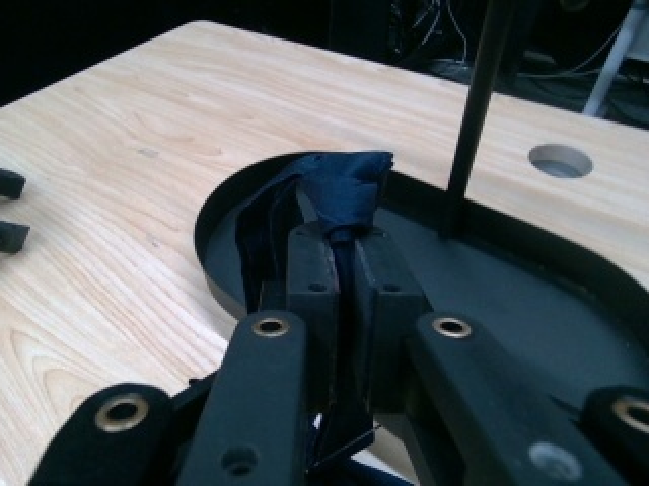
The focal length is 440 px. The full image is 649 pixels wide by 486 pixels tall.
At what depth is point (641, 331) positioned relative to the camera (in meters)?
0.25

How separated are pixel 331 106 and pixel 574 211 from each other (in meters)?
0.25

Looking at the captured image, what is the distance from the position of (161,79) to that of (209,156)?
0.611 feet

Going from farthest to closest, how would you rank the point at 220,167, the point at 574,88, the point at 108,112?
1. the point at 574,88
2. the point at 108,112
3. the point at 220,167

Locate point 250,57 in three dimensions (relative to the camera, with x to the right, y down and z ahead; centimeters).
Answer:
(-9.4, -23.4, 55.0)

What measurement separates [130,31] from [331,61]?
2.999 ft

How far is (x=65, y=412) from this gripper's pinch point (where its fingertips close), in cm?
21.2

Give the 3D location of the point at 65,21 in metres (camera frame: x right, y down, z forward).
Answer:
(-0.610, -0.525, 0.999)

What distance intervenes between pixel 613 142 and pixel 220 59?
1.441 ft

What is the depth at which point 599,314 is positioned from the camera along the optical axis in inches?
10.65

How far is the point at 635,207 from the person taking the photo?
1.110ft

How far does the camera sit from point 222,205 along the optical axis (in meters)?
0.33

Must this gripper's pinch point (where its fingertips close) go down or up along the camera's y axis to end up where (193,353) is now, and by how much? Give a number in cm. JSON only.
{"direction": "down", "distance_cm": 6.0}

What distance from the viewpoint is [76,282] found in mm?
304

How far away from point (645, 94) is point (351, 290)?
2018 millimetres

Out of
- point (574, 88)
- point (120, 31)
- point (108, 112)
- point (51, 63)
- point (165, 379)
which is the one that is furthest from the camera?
point (574, 88)

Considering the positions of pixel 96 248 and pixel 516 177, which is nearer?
pixel 96 248

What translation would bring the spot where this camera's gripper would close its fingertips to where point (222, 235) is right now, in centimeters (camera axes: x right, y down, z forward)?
(-7.9, -1.2, 21.4)

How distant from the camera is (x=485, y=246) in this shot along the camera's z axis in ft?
1.01

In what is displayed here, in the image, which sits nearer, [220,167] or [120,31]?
[220,167]

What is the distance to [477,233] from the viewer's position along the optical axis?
31.0cm

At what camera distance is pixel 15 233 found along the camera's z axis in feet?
1.02

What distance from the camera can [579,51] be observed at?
1689 millimetres

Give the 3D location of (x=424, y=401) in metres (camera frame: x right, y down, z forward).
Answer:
(0.016, 0.026, 0.072)

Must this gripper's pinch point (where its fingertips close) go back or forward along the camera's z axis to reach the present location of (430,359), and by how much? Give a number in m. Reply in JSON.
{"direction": "back", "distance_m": 0.046}

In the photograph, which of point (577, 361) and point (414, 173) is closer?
point (577, 361)

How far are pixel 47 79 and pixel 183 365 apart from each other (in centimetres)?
105.7
